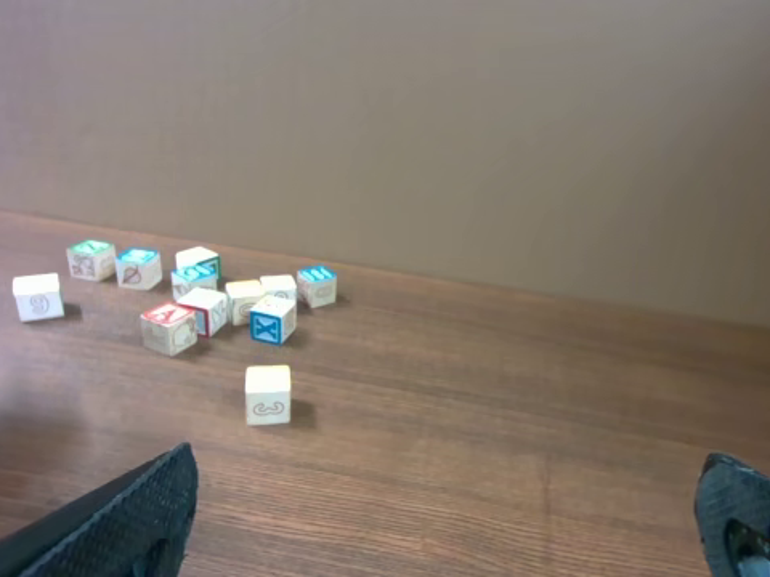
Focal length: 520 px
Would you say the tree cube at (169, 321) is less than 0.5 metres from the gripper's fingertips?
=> Yes
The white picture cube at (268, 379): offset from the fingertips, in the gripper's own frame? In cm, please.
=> Left: 12.8 centimetres, down: 14.0 centimetres, forward: 23.4 centimetres
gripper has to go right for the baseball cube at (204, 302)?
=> No
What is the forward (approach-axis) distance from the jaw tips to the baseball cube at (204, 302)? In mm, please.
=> Approx. 331 millimetres
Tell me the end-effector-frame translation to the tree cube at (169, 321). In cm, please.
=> Left: 22.8 centimetres, down: 12.8 centimetres, forward: 29.7 centimetres
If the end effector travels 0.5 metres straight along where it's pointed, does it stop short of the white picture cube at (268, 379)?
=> No
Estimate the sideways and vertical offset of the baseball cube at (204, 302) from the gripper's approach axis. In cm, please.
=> Left: 21.4 centimetres, down: 12.8 centimetres
